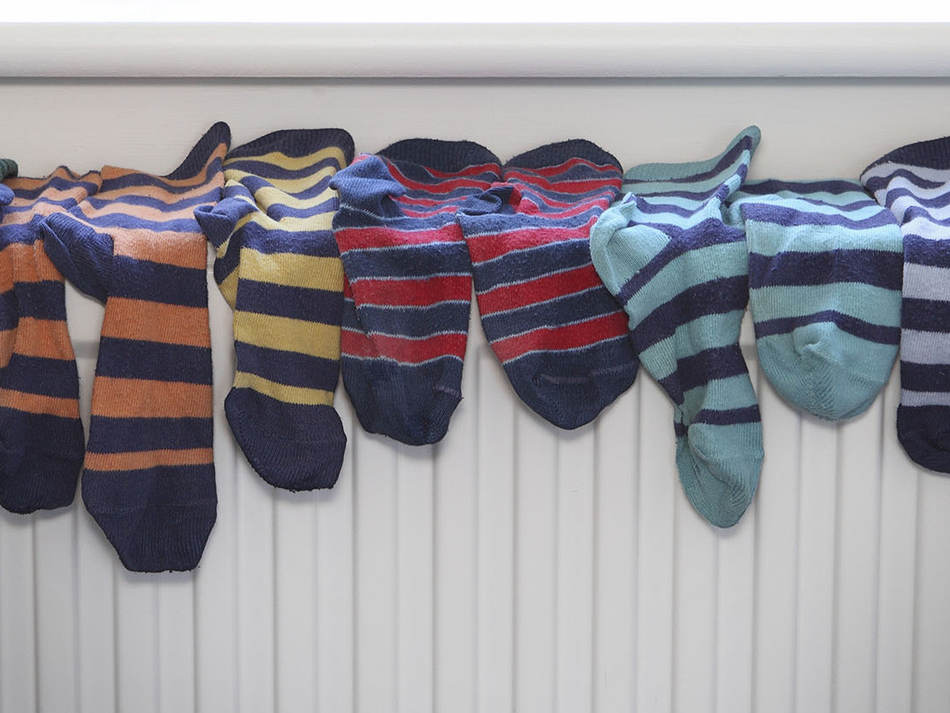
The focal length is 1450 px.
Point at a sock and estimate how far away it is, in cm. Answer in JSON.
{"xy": [148, 355], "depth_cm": 68.1}
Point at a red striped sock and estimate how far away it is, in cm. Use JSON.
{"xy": [408, 282], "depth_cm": 67.2}
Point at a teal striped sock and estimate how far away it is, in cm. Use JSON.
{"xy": [690, 315], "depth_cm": 67.4}
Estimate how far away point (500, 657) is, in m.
0.715
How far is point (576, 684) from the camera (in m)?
0.716
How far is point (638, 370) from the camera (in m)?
0.688
